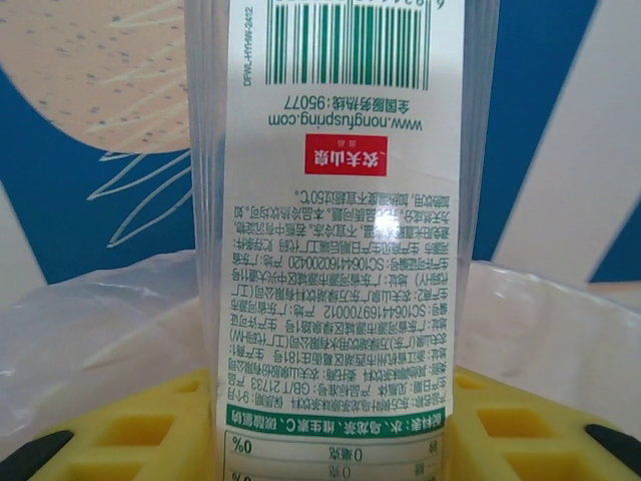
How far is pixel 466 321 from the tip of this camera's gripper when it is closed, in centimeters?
10.1

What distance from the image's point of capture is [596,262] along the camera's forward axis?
0.410 m

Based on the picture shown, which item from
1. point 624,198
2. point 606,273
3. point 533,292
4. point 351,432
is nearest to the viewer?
point 351,432

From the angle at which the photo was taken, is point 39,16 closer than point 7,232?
Yes

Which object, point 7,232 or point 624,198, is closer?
point 7,232

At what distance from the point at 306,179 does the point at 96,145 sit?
0.274m

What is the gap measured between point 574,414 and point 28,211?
361 millimetres

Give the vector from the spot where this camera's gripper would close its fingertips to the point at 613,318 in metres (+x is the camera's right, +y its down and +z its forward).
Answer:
(0.109, -0.005, 0.054)

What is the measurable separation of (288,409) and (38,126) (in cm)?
29.6

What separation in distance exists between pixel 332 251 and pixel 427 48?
3.6 cm

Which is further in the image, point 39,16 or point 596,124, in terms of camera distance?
point 596,124

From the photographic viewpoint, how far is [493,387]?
2.91 inches

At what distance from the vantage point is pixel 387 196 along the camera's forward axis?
0.062m

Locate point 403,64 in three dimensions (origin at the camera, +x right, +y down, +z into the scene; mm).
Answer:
(13, -28, 63)

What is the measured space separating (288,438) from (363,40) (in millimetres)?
63

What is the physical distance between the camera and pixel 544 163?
0.330 m

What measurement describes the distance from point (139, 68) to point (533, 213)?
343 millimetres

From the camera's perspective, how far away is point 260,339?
63 millimetres

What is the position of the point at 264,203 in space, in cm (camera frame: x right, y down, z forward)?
(-0.9, -0.6, 6.3)

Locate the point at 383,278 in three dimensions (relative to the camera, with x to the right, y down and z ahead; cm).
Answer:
(1.0, 0.6, 6.2)

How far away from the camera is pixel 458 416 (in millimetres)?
66

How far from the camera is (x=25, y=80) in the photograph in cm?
24.8

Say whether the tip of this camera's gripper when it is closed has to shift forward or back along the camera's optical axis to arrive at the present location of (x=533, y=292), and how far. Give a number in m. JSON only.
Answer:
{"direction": "forward", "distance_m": 0.066}

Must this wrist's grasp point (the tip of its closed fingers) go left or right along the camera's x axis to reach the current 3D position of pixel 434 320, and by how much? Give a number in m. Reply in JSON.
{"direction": "right", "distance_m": 0.017}

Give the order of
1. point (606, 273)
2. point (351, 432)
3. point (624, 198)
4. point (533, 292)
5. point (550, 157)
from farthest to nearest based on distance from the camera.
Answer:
point (606, 273) → point (624, 198) → point (550, 157) → point (533, 292) → point (351, 432)

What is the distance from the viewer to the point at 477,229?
366 mm

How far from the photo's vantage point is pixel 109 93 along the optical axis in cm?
25.9
